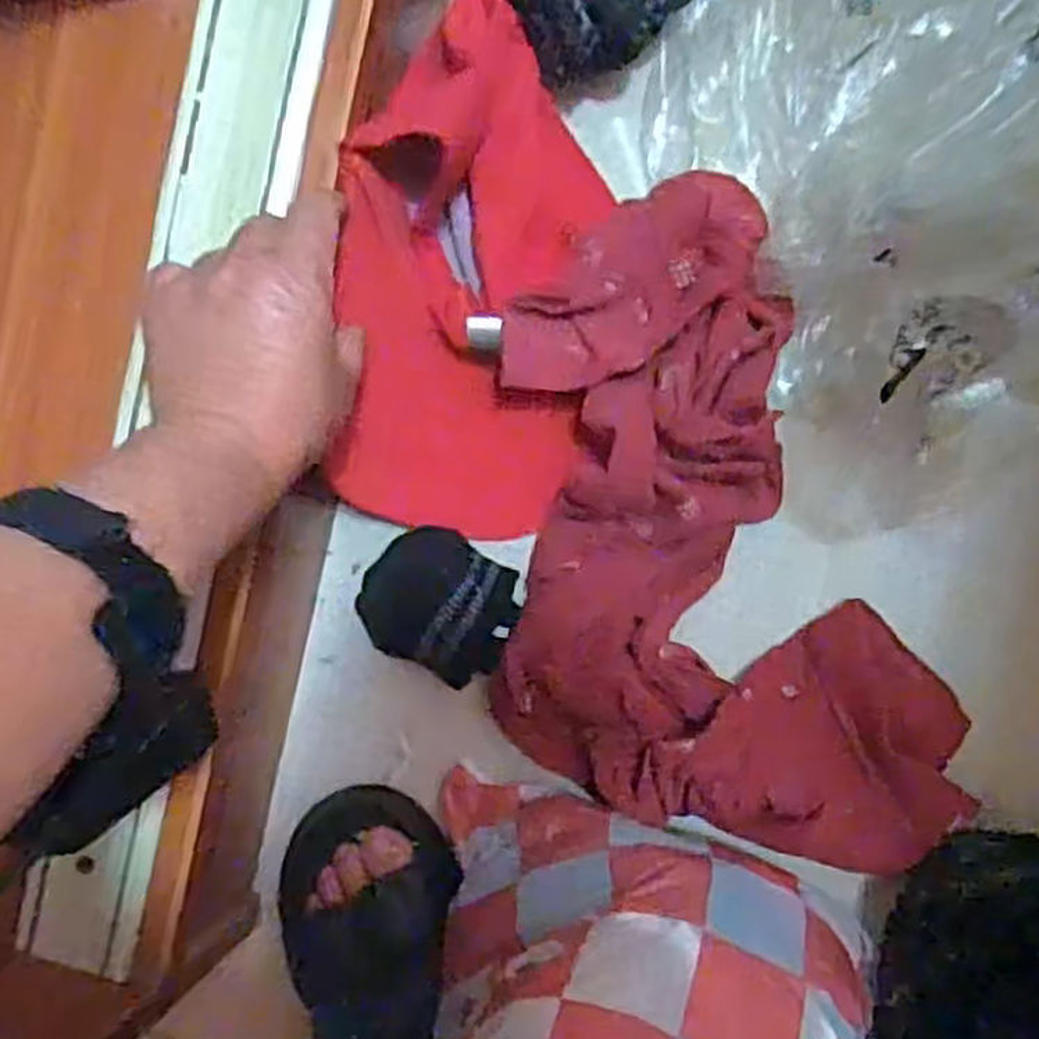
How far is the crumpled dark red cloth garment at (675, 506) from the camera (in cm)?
51.2
